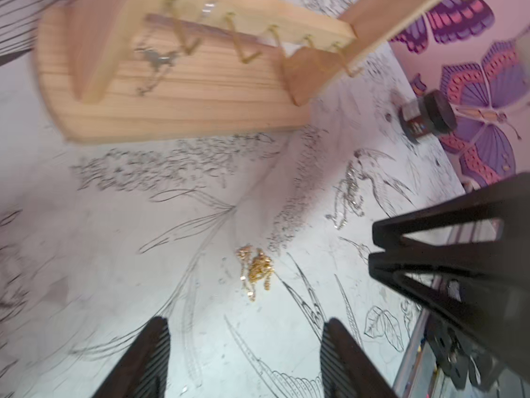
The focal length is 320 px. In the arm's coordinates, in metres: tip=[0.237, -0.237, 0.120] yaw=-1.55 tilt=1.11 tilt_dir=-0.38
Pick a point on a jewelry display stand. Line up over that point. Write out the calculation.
Jewelry display stand: pixel (233, 86)
Going straight down, the gripper lands at: (121, 338)
Offset right in the picture ≈ 0.059 m
Offset up in the picture ≈ 0.185 m
Picture right, in the arm's axes = (cos(yaw), sin(yaw)) = (cos(-1.55), sin(-1.55)) = (0.021, -1.000)
Picture up, in the arm's axes = (-sin(yaw), cos(yaw)) = (1.000, 0.021)
Move = offset right × picture right + offset up × picture up = 0.059 × (0.021, -1.000) + 0.185 × (1.000, 0.021) = (0.186, -0.055) m
New position = tip + move = (0.237, -0.237) + (0.186, -0.055) = (0.423, -0.292) m
Length of the move = √(0.186² + (-0.055)²) = 0.194 m
Lined up to begin with (within 0.02 m)? 0.194 ≥ 0.02, so no
